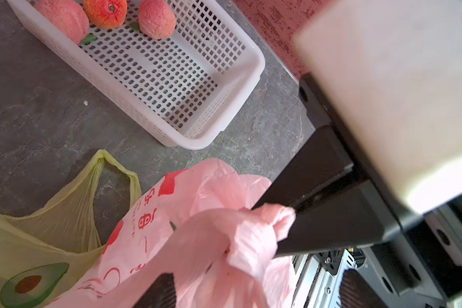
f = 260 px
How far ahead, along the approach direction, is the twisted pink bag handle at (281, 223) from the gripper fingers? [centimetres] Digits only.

1.3

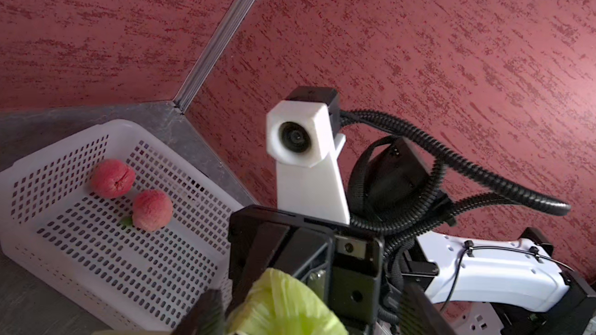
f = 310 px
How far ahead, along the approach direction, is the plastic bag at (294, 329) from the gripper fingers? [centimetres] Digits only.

1.8

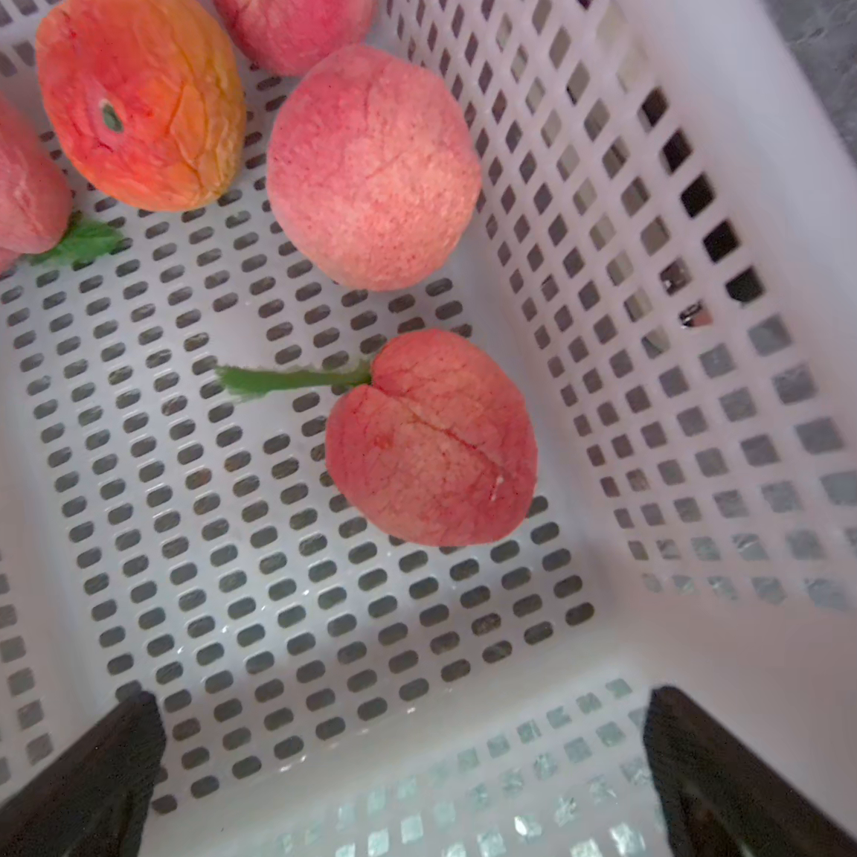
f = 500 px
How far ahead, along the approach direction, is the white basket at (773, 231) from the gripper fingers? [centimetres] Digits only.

3.9

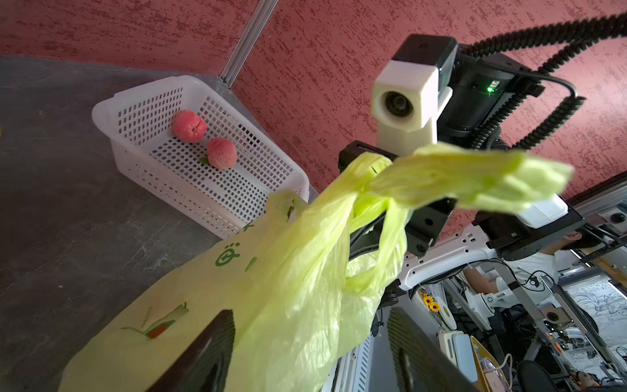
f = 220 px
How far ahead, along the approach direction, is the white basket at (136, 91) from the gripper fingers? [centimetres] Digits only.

31.2

